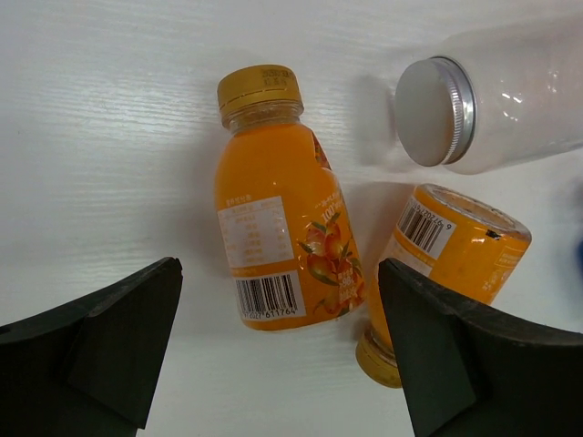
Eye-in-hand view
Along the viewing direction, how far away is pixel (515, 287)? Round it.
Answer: Around 27 cm.
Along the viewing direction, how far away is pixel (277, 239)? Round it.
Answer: Around 15 cm.
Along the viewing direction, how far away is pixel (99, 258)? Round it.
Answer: Around 19 cm.
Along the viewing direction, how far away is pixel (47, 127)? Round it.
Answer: Around 18 cm.
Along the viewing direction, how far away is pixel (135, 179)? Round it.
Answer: Around 19 cm.
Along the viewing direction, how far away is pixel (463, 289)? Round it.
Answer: Around 17 cm.
